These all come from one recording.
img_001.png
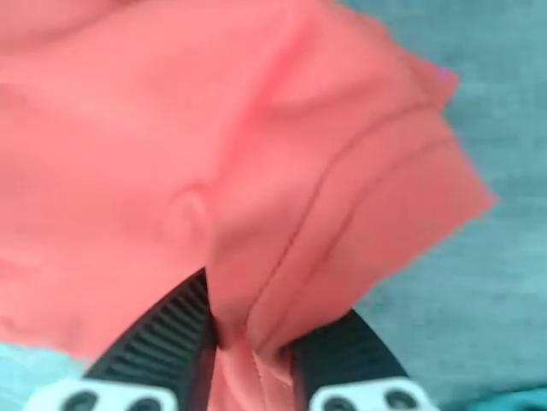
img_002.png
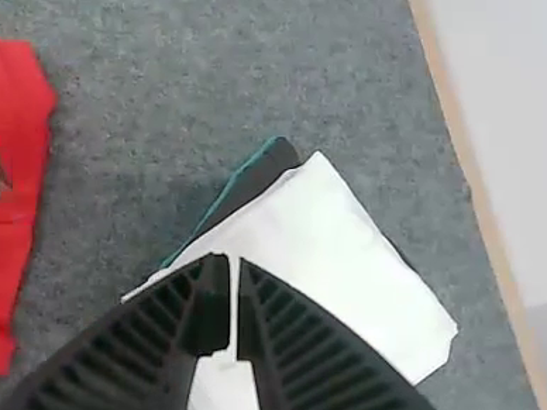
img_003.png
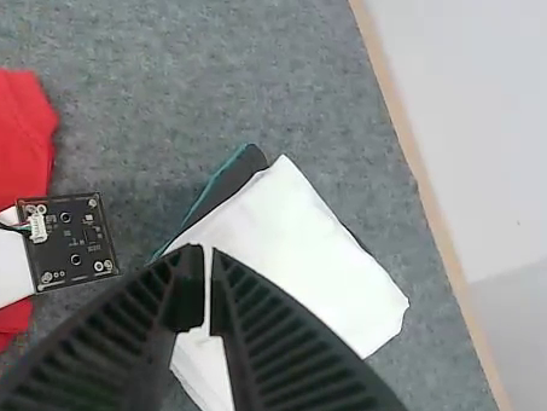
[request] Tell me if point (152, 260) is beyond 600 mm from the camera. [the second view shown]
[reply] no
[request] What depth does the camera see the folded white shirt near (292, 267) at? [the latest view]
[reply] The image puts the folded white shirt near (292, 267) at a depth of 380 mm.
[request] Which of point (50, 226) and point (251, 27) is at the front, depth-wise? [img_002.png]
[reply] Of point (50, 226) and point (251, 27), the lower depth value goes to point (50, 226).
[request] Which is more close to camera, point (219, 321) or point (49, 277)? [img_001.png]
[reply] Measured from the camera, the closer of point (219, 321) and point (49, 277) is point (219, 321).
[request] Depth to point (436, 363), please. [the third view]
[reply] From the lens, point (436, 363) is about 494 mm away.
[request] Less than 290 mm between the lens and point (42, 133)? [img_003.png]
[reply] no
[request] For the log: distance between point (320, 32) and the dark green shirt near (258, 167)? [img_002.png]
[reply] The segment joining point (320, 32) and the dark green shirt near (258, 167) has a length of 184 mm.
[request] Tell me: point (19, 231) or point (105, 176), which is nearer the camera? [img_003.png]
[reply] In the comparison between point (19, 231) and point (105, 176), the closer to the camera is point (19, 231).
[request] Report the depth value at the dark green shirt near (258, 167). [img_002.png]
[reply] The scene depth at the dark green shirt near (258, 167) is 414 mm.
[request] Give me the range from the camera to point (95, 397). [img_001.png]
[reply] Seen from the camera, point (95, 397) lies at a depth of 72 mm.
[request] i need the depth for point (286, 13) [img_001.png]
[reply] The scene depth at point (286, 13) is 103 mm.
